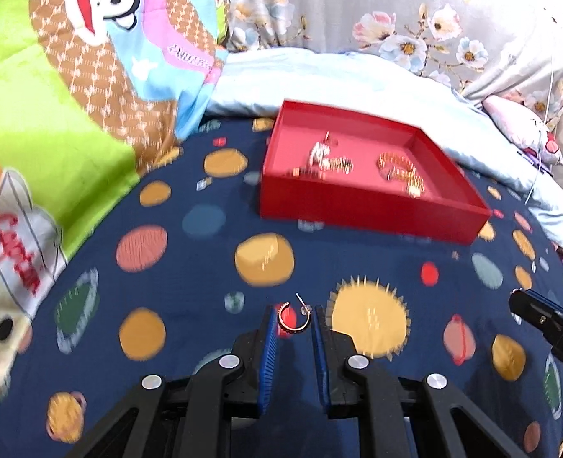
is pixel [419, 441] further away than 9.7 centimeters from cam
True or false? Answer: False.
For this image, determine the depth of pixel [458, 90]. (in cm) Just the number. Answer: 89.4
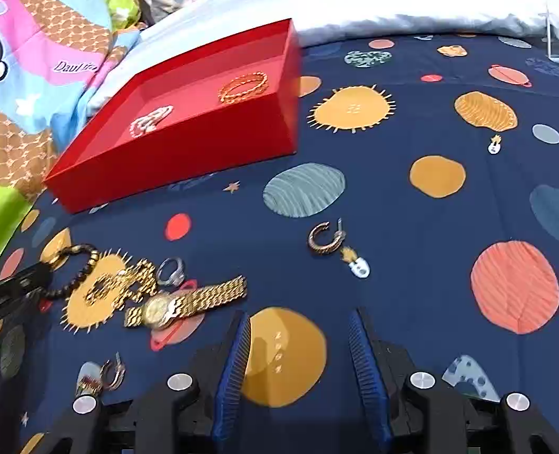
is pixel [554, 208] further away than 7 centimeters from cam
True or false? Answer: True.
For this image, determine the depth of pixel [353, 87]. (in cm) Just the number. Answer: 27.2
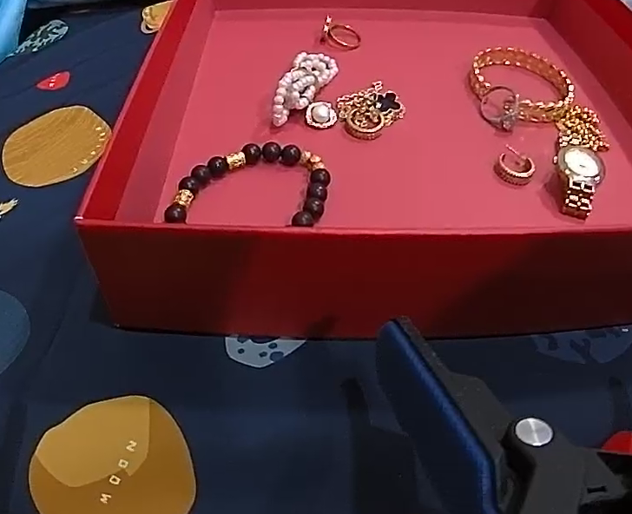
is pixel [600, 329] further away than 11 centimeters from cam
True or false? Answer: True.
For this image, determine the depth of pixel [216, 243]. (in cm) Just the number. Answer: 12.7
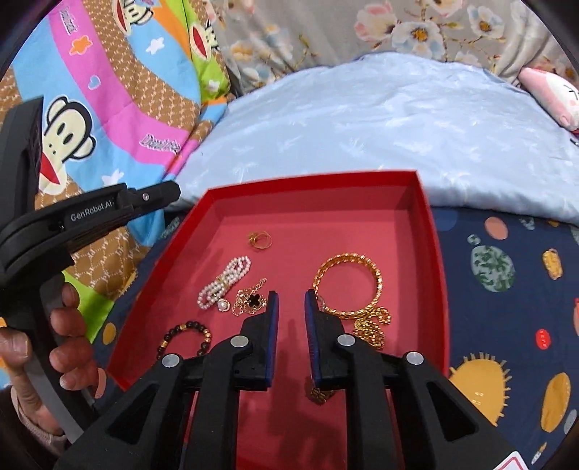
is pixel [422, 376] further away than 3.9 centimeters from cam
True or false? Answer: True.
For this image, determine the depth of pixel [174, 345]. (in cm) Just the number. Answer: 18.2
